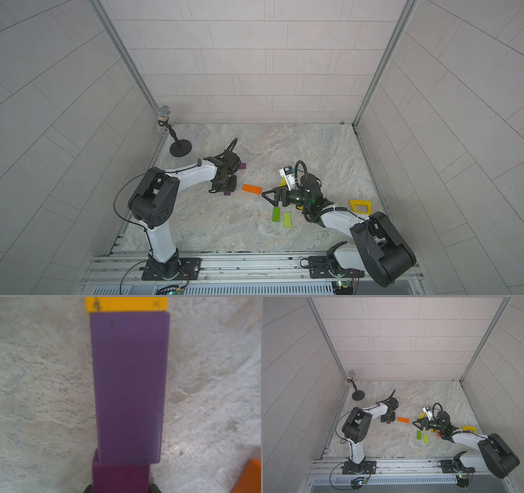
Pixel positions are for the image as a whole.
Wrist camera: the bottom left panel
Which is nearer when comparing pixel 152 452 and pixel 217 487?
pixel 152 452

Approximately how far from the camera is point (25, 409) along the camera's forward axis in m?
0.075

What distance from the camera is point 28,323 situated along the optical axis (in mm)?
66

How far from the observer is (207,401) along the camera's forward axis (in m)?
0.079

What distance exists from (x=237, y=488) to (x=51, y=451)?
11.0 centimetres

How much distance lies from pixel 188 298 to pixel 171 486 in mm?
92

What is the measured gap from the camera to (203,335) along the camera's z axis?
7.1 cm

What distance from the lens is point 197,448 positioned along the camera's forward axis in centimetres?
8.5

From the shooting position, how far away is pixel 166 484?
90mm

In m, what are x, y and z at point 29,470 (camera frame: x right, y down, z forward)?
(-0.059, 0.041, 0.084)

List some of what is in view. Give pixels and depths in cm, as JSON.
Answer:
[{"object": "dark purple block", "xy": [120, 479], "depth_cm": 7.4}]

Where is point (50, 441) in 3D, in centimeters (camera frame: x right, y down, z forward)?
(-4.4, 2.4, 8.0)

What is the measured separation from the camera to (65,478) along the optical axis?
8.6 cm

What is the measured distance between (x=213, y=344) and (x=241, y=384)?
0.077ft

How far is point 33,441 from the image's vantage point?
0.262ft

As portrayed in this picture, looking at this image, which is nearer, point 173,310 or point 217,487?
point 173,310
